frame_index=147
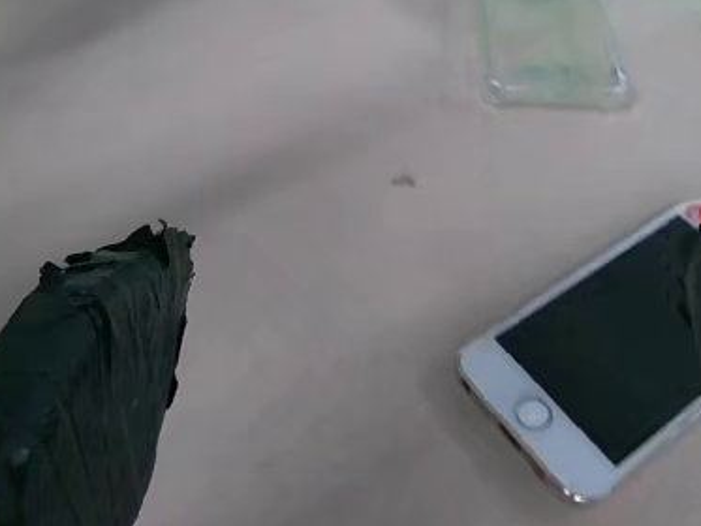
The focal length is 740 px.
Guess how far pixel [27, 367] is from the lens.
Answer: The depth is 0.065 meters.
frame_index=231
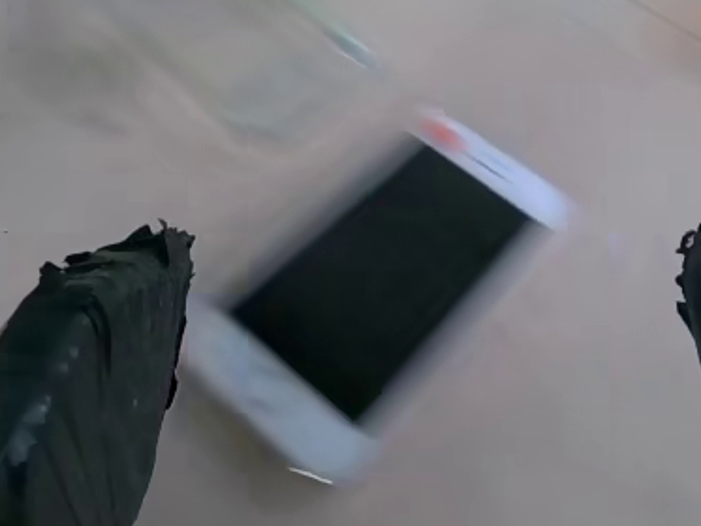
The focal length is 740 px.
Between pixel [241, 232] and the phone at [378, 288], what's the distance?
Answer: Close to 0.040 meters.
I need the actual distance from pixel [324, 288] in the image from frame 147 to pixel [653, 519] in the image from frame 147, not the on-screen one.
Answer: Just about 0.110 meters.
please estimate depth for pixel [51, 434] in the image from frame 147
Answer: Approximately 0.062 meters.
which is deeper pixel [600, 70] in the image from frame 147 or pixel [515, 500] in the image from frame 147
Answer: Pixel [600, 70] in the image from frame 147.
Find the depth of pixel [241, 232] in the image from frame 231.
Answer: Looks like 0.200 meters.
